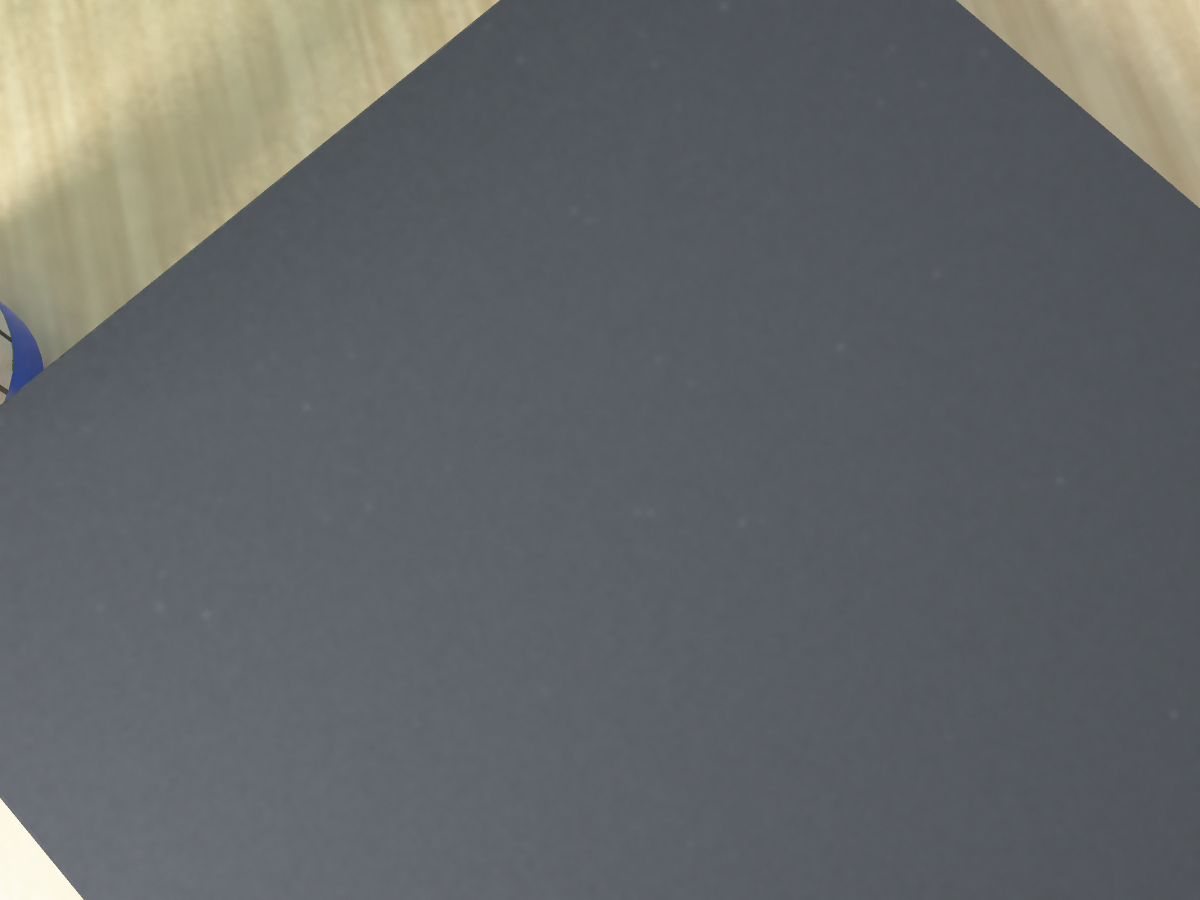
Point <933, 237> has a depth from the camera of 0.206 m.
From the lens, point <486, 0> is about 0.281 m away.
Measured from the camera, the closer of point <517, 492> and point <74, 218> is point <517, 492>.
